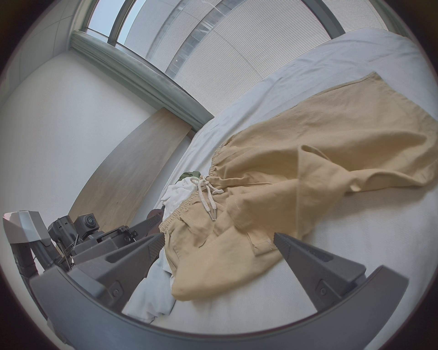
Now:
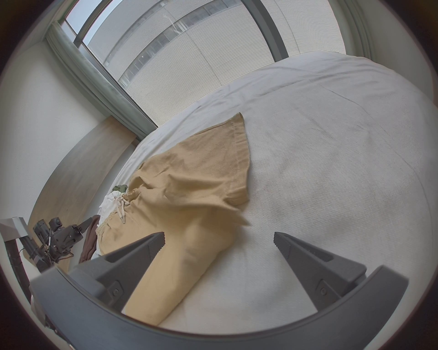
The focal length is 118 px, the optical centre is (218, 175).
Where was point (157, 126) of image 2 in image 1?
[213, 115]
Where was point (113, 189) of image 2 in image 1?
[181, 177]
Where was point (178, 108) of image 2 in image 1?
[236, 92]
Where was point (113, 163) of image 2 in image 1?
[170, 155]
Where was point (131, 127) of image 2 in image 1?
[186, 117]
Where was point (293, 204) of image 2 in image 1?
out of view
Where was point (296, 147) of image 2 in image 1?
out of view
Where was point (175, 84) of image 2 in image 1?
[231, 68]
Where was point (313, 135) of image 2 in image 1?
out of view
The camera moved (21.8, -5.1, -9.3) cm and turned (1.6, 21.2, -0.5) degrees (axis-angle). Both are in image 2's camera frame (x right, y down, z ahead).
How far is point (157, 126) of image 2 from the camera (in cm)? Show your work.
In image 1: (213, 115)
Lens distortion: too large to triangulate
Estimated depth ≈ 113.8 cm
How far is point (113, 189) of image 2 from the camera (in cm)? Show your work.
In image 1: (181, 177)
Lens distortion: too large to triangulate
Estimated depth ≈ 46.1 cm
